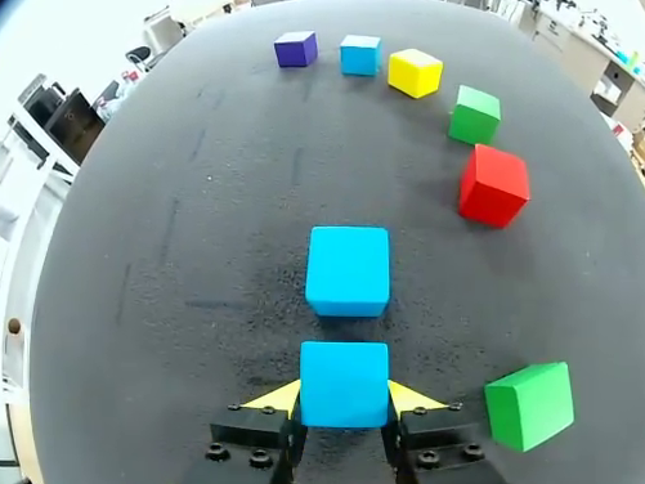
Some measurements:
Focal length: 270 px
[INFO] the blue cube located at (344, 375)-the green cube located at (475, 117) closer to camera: the blue cube
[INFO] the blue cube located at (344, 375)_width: 30 mm
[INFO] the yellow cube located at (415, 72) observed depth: 151 mm
